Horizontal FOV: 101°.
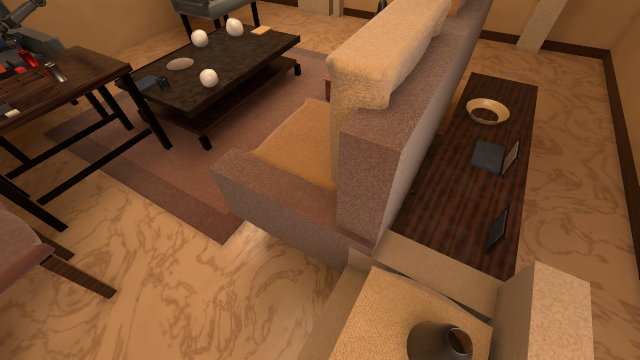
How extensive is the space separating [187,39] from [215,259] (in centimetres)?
396.1

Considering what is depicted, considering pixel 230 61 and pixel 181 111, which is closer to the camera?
pixel 181 111

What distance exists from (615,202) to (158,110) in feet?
13.058

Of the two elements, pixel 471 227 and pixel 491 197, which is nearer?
pixel 471 227

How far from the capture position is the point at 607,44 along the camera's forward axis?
10.942ft

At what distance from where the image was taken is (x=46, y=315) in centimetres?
163.2

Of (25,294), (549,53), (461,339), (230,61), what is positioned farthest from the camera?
(549,53)

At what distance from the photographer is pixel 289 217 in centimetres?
124.8

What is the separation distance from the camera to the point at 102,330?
1569 mm

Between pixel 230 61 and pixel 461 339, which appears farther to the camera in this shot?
pixel 230 61

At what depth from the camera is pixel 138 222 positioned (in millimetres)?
2049

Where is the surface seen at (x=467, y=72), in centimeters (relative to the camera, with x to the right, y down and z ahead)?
(184.6, -134.5, 334.0)

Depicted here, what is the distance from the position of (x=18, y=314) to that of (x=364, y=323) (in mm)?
2173

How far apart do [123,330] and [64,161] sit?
189.7 cm

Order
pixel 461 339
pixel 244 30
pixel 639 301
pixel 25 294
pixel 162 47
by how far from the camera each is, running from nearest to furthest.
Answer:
pixel 461 339 → pixel 639 301 → pixel 25 294 → pixel 244 30 → pixel 162 47

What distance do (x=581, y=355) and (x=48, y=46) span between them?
3.802 m

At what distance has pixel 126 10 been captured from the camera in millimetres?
3919

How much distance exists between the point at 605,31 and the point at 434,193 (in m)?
3.949

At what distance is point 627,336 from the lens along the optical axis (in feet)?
4.817

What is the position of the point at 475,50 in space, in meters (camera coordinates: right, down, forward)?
(2.166, -1.804, 3.717)

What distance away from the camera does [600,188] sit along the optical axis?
2.122 m

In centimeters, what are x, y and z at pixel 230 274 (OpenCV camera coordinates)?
(-59.1, 62.4, 176.3)

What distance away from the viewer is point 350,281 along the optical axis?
1214mm
